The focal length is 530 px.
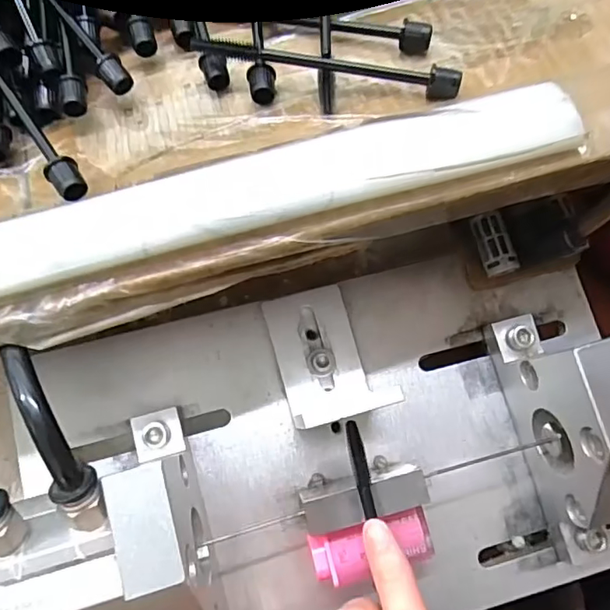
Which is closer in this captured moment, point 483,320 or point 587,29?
point 587,29

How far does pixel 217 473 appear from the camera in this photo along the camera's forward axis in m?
0.235

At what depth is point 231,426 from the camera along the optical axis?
23.9 cm

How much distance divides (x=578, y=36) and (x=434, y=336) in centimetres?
13.7

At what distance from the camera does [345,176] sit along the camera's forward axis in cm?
17.3

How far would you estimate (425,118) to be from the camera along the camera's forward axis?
178 mm

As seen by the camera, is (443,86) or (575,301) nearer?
(443,86)

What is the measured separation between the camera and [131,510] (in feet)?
0.550

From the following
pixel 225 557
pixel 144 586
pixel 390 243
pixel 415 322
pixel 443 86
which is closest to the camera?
pixel 144 586

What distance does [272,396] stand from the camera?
0.243 m

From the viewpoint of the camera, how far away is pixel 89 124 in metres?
0.207

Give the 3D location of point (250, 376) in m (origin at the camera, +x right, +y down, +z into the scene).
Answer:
(-0.025, 0.033, 0.244)

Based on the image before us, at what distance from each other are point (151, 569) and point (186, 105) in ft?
0.547

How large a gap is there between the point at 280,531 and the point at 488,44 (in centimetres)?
21.9

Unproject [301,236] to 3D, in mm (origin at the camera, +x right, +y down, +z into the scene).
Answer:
(-1, -23, 177)

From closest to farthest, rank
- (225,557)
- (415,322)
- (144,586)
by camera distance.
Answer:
(144,586) < (225,557) < (415,322)

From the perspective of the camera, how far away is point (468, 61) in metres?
0.207

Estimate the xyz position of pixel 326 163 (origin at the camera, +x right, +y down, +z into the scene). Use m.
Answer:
(0.007, -0.046, 0.175)

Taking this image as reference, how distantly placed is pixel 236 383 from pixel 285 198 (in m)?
0.103

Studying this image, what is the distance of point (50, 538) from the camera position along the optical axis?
0.176 meters

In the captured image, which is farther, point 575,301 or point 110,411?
point 575,301

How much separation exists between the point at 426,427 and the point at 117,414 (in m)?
0.140

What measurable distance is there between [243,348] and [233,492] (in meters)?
0.064
